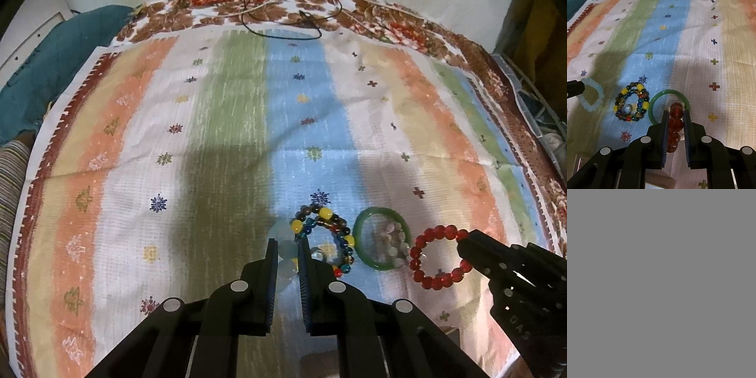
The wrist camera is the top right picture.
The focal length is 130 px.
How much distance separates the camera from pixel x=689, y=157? 70 millimetres
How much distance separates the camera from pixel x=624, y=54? 312 millimetres
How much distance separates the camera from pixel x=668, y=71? 262 millimetres
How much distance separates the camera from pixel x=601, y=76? 296 millimetres
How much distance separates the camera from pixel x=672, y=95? 238 millimetres
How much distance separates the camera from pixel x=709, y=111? 209 millimetres
